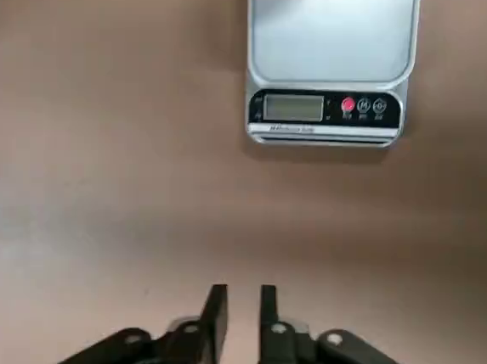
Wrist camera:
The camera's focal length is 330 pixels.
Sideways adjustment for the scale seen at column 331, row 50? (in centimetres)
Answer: 6.6 centimetres right
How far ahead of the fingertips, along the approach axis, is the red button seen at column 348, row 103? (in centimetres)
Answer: approximately 16.8 centimetres
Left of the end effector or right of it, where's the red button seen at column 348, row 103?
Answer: right
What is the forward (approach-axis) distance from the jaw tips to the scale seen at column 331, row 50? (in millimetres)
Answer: approximately 151 millimetres
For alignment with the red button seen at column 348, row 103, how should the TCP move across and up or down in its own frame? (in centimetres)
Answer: 8.6 centimetres right; 11.6 centimetres up
